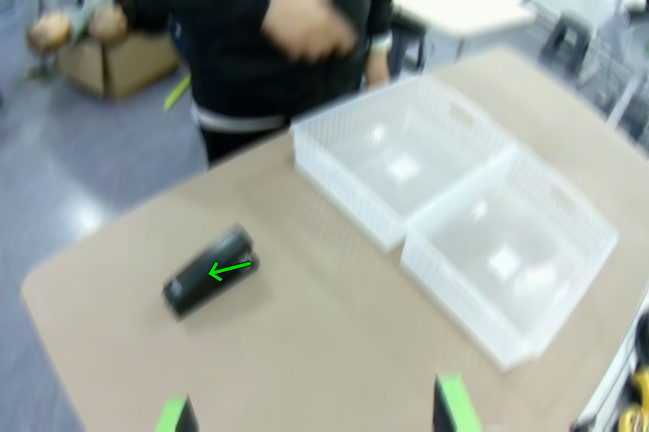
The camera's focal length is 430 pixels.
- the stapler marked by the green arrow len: 0.115 meters
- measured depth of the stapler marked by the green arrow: 0.475 meters
